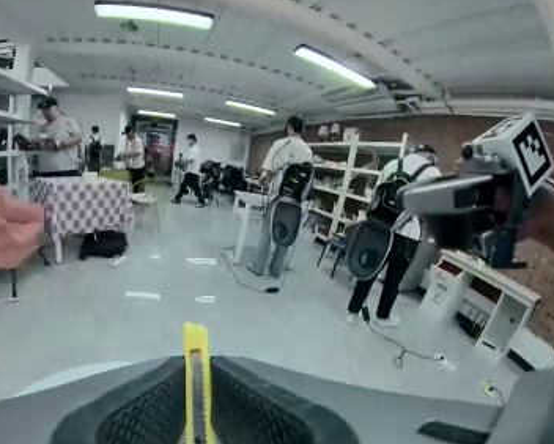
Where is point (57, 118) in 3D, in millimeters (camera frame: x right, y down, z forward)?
(-2839, -1537, 2216)

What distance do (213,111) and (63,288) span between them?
6.212m

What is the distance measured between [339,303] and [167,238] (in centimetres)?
266.7

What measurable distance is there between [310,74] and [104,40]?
14.061 feet

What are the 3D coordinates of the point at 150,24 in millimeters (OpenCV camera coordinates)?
(-1818, -3415, 3009)

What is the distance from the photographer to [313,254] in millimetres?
4551

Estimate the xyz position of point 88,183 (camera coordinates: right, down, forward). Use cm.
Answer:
(-195.9, -46.5, 200.5)

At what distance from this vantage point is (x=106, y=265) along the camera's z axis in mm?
2157

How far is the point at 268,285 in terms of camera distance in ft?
9.235

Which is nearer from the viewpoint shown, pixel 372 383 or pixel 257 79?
pixel 372 383

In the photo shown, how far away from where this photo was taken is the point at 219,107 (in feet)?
21.062

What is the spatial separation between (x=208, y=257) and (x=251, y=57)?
4.040 m

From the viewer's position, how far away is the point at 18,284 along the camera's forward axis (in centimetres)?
128.3

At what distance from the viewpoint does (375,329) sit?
2457mm

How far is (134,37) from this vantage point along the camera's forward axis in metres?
3.371

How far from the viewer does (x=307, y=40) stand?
132.12 inches

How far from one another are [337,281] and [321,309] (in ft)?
3.379

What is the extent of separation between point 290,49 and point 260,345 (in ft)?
15.029

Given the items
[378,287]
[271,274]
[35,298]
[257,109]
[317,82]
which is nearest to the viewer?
[35,298]

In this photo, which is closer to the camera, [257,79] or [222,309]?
[222,309]

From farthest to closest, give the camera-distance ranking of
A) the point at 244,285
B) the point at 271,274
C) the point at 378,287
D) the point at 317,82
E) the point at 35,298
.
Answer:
the point at 317,82, the point at 378,287, the point at 271,274, the point at 244,285, the point at 35,298

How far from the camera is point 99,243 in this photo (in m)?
2.287

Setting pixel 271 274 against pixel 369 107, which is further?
pixel 369 107
